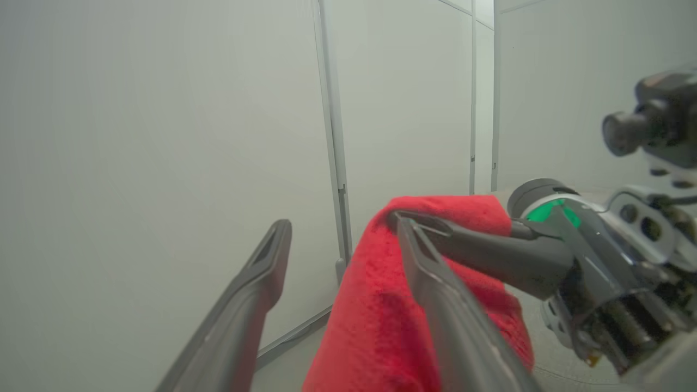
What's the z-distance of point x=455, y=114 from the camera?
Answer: It's about 141.2 cm away.
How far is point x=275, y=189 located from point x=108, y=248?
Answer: Close to 38.9 cm.
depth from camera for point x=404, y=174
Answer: The camera is 117.0 cm from point x=404, y=174.
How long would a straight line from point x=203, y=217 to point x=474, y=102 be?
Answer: About 147.0 cm, straight-line.
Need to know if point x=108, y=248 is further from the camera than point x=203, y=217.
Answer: no
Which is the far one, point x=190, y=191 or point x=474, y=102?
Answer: Probably point x=474, y=102.
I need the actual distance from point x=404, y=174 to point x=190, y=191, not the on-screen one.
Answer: roughly 83.9 cm
